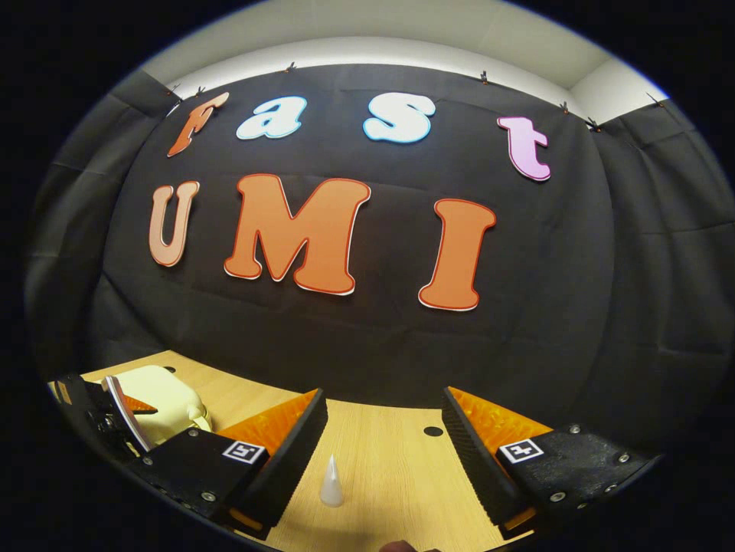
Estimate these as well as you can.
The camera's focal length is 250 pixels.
Prompt: Looking at this photo, is the black cloth wall seen at (379, 322) or the table seen at (387, 468) farther from where the picture was taken?
Response: The black cloth wall

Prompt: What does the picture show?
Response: A fisheye view shows black and orange gripper jaws above a wooden table with a small white cone and a pale yellow-green object, in front of a black cloth bearing the words "Fast UMI".

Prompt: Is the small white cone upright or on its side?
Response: Upright

Prompt: What's the camera's distance to the spot at pixel (356, 321), in inches? Round it.
Response: 22 inches

Prompt: Measure the straight-line distance from the black cloth wall seen at (379, 322) to the table seen at (387, 468). Use inches. Round it.
Response: 15 inches

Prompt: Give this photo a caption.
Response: A gripper's open jaws over a wooden table, facing a black cloth backdrop with colourful letters.

Prompt: Please compute the straight-line distance between the spot at pixel (263, 362) and the spot at pixel (573, 258). Use inches. Round it.
Response: 37 inches

